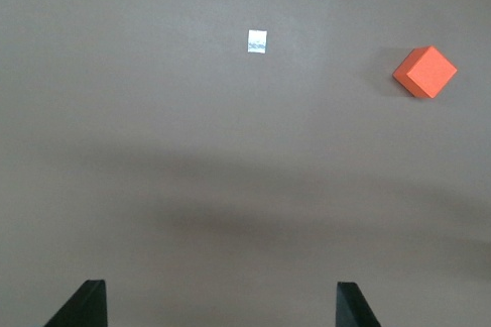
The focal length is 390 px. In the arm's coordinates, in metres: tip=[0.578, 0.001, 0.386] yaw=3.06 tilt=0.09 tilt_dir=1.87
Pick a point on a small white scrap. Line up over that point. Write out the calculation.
Small white scrap: at (256, 36)
Spot straight below the gripper: (231, 140)
Error right in the image ≈ 0.039 m
Error up in the image ≈ 0.142 m
Image right, in the arm's axes = (cos(yaw), sin(yaw)) = (cos(3.06), sin(3.06)) = (-0.997, 0.082)
Image up, in the arm's axes = (-sin(yaw), cos(yaw)) = (-0.082, -0.997)
Move = error right · image right + error up · image up = 0.039 · (-0.997, 0.082) + 0.142 · (-0.082, -0.997) = (-0.051, -0.138) m
New position = tip + move = (0.578, 0.001) + (-0.051, -0.138) = (0.527, -0.137) m
Length of the move = √((-0.051)² + (-0.138)²) = 0.147 m
Lined up before the move (within 0.02 m)? 0.147 ≥ 0.02, so no
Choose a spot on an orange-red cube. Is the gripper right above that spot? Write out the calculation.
Orange-red cube: at (426, 72)
Spot straight below the gripper: (231, 140)
Error right in the image ≈ 0.254 m
Error up in the image ≈ 0.091 m
Image right, in the arm's axes = (cos(yaw), sin(yaw)) = (cos(3.06), sin(3.06)) = (-0.997, 0.082)
Image up, in the arm's axes = (-sin(yaw), cos(yaw)) = (-0.082, -0.997)
Move = error right · image right + error up · image up = 0.254 · (-0.997, 0.082) + 0.091 · (-0.082, -0.997) = (-0.261, -0.070) m
New position = tip + move = (0.578, 0.001) + (-0.261, -0.070) = (0.317, -0.069) m
Length of the move = √((-0.261)² + (-0.070)²) = 0.270 m
Lined up (within 0.02 m)? 0.270 ≥ 0.02, so no
